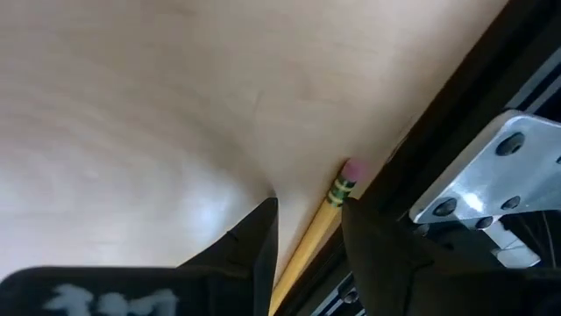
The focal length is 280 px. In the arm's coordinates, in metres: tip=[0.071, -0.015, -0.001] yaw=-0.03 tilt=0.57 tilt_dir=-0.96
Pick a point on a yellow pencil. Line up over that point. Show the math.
Yellow pencil: at (326, 218)
Where the gripper would land: (304, 198)
Error right in the image ~ 0.008 m
Error up in the image ~ -0.012 m
Image right, in the arm's axes = (cos(yaw), sin(yaw)) = (cos(-0.03), sin(-0.03)) = (1.000, -0.030)
Image up, in the arm's axes = (-sin(yaw), cos(yaw)) = (0.030, 1.000)
Move = error right * image right + error up * image up = 0.008 * (1.000, -0.030) + (-0.012) * (0.030, 1.000) = (0.008, -0.012) m
New position = tip + move = (0.071, -0.015) + (0.008, -0.012) = (0.079, -0.027) m
Distance to move = sqrt(0.008**2 + (-0.012)**2) = 0.014 m
Lined up before moving (within 0.02 m)? 0.014 < 0.02, so yes
